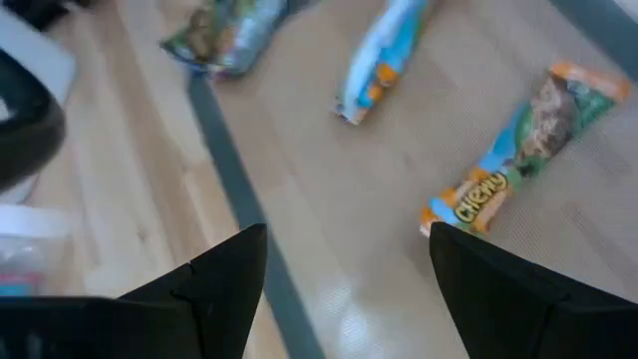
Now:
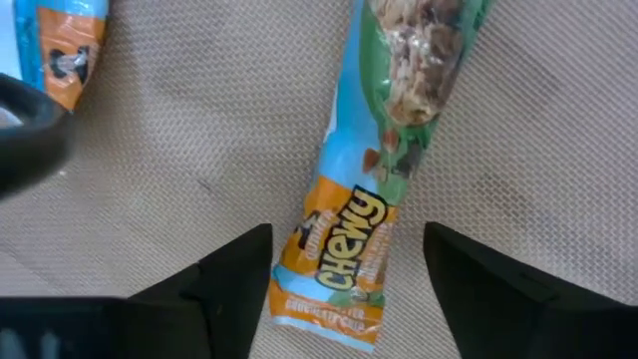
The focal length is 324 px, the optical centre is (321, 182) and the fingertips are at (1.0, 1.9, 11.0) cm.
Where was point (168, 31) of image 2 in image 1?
[422, 87]
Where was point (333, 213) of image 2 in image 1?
[478, 180]
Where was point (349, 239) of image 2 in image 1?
[482, 193]
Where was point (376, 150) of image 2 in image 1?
[512, 159]
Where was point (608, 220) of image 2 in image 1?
out of view
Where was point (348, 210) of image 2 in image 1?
[487, 179]
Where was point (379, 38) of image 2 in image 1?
[529, 118]
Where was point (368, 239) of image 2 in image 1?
[491, 197]
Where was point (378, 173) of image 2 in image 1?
[509, 167]
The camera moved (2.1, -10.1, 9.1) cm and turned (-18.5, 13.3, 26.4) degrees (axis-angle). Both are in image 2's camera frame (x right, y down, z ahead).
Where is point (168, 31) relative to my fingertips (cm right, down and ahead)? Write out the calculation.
Match in image 1: (422, 87)
Lens distortion: small
Without the rotation = (422, 87) rotated by (18.5, -13.3, -26.4) degrees = (270, -60)
Shift in x = 270 − 168 = 102 px
Pixels from centre = 270 − 321 = -51 px
Depth = (focal length × move right − pixels from centre × move ahead) ÷ shift = (324 × 2.1 − (-51) × 9.1) ÷ 102 = (680.4 − (-464.1)) ÷ 102 = 1144.5 ÷ 102 = 11.2 cm
Right of the camera = (x − centre x) × depth ÷ focal length = (168 − 321) × 11.2 ÷ 324 = -5.3 cm
Down from the camera = (y − centre y) × depth ÷ focal length = (31 − 182) × 11.2 ÷ 324 = -5.2 cm
Offset = (right, down, depth) − fingertips = (-5.3, -5.2, 11.2) − (1.0, 1.9, 11.0) = (-6.3, -7.1, 0.2) cm
Would closing now pinch that exact spot? no
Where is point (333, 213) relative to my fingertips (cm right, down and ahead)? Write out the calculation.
Match in image 1: (478, 180)
Lens distortion: small
Without the rotation = (478, 180) rotated by (18.5, -13.3, -26.4) degrees = (363, 24)
Shift in y = 24 − 213 = -189 px
Pixels from centre = 24 − 182 = -158 px
Depth = (focal length × move down − pixels from centre × move ahead) ÷ shift = (324 × (-10.1) − (-158) × 9.1) ÷ (-189) = (-3272.4 − (-1437.8)) ÷ (-189) = -1834.6 ÷ (-189) = 9.7 cm
Right of the camera = (x − centre x) × depth ÷ focal length = (333 − 321) × 9.7 ÷ 324 = 0.4 cm
Down from the camera = (y − centre y) × depth ÷ focal length = (213 − 182) × 9.7 ÷ 324 = 0.9 cm
Offset = (right, down, depth) − fingertips = (0.4, 0.9, 9.7) − (1.0, 1.9, 11.0) = (-0.6, -1.0, -1.3) cm
Would closing now pinch that exact spot? maybe
